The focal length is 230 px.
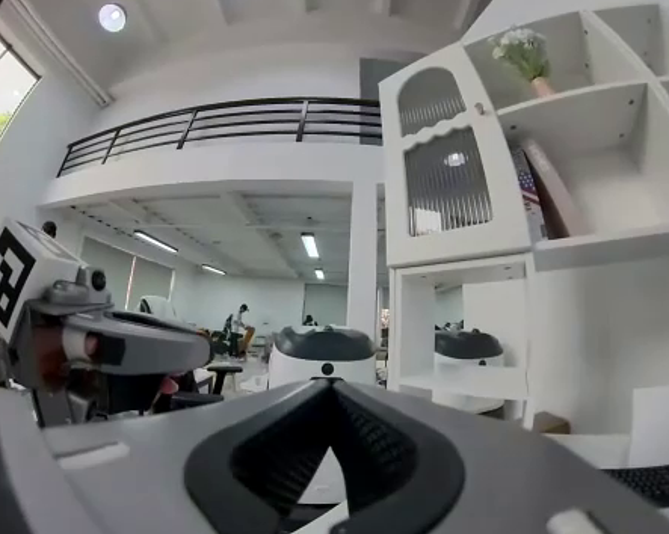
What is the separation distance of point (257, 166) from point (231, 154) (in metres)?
0.34

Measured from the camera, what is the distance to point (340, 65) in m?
2.69

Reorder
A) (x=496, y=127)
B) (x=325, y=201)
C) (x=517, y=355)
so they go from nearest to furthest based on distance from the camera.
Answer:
(x=496, y=127) → (x=517, y=355) → (x=325, y=201)

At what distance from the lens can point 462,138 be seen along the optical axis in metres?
0.44

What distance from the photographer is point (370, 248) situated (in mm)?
1892

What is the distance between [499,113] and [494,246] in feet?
1.03

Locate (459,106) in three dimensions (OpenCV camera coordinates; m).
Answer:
(0.306, -0.395, 0.451)

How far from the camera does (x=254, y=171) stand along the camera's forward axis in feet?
6.64

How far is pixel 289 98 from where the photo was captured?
7.865ft

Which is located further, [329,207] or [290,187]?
[329,207]

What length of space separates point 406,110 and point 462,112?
0.563 feet

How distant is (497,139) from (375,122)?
2.45 metres

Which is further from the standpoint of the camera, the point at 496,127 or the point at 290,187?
the point at 290,187

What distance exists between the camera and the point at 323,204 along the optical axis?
293.6 centimetres

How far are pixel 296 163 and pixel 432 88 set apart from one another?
171.6 centimetres

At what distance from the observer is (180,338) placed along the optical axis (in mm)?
131

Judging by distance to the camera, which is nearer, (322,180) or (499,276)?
(499,276)

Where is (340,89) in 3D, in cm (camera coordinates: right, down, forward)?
(8.4, -236.0, 259.5)

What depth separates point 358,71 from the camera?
2.69 metres

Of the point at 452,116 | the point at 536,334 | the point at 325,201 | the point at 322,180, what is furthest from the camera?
the point at 325,201

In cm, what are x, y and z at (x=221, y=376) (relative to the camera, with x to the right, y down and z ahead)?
(-80.5, 77.7, 142.1)

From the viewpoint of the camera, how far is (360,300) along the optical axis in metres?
1.82

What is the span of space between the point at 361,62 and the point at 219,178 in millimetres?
2900
